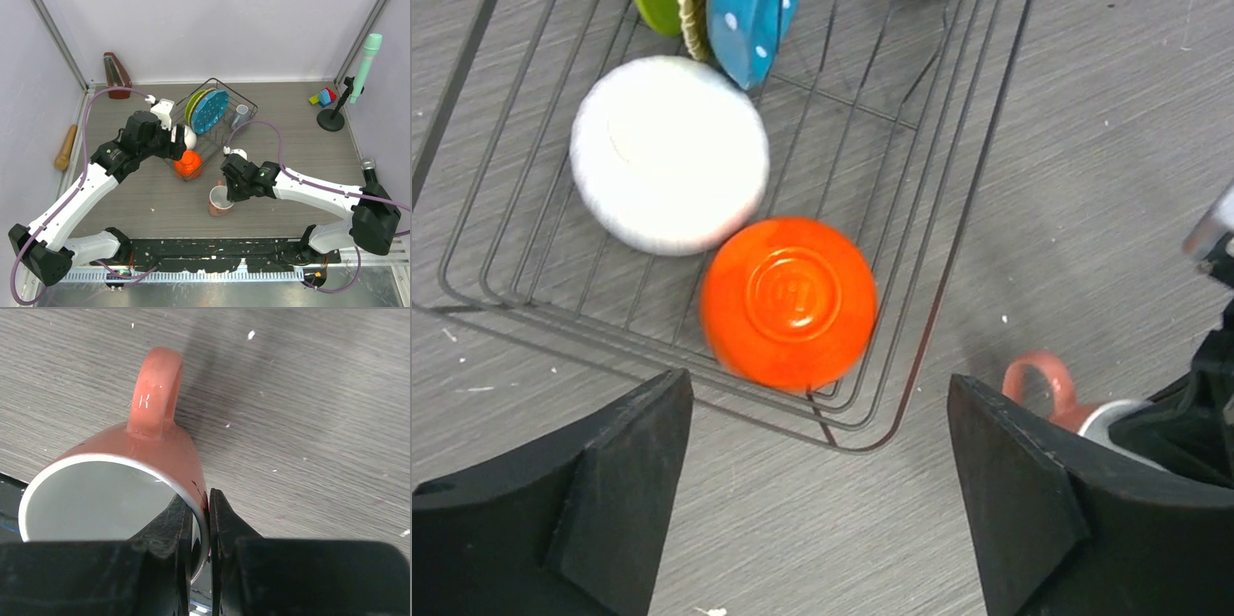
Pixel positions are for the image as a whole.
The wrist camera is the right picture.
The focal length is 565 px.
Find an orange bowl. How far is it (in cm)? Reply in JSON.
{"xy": [788, 302], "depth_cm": 30.1}
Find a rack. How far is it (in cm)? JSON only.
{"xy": [431, 196], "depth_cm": 35.6}
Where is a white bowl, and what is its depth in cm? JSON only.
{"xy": [669, 154], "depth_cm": 29.1}
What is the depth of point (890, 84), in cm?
40.5
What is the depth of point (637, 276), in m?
0.370
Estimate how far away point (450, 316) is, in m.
0.353
